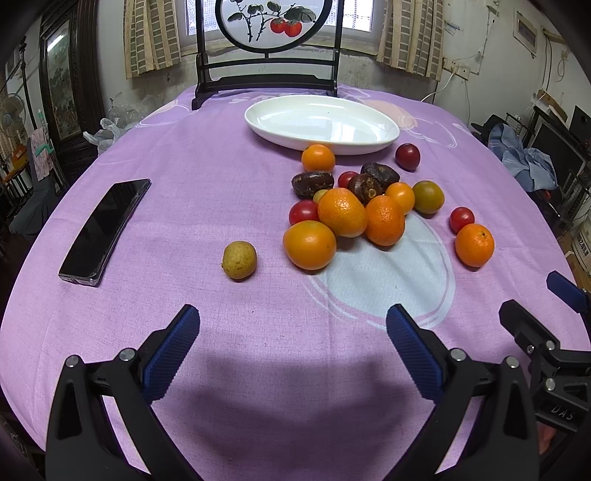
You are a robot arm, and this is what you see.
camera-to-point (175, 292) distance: 161 mm
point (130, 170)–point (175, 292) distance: 242 mm
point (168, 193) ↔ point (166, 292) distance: 132 mm
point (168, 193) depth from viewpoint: 236 mm
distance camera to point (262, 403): 115 mm
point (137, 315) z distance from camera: 145 mm
